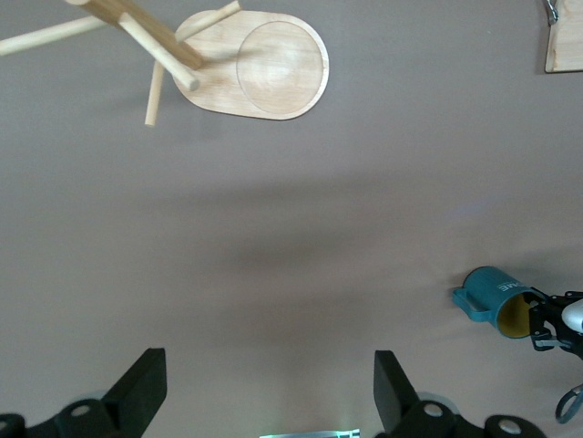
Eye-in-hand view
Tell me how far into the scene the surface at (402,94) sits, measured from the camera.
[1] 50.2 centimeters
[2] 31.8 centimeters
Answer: 1
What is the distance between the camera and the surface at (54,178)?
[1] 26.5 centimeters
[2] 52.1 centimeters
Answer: 2
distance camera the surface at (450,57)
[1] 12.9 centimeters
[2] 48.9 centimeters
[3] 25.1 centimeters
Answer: 2
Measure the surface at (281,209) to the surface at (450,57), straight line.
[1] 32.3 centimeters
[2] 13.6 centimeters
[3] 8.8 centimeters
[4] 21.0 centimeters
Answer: 1
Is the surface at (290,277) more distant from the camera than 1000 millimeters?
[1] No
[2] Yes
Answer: 1
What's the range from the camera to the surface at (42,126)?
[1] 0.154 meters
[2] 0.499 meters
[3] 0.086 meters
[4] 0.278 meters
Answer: 2
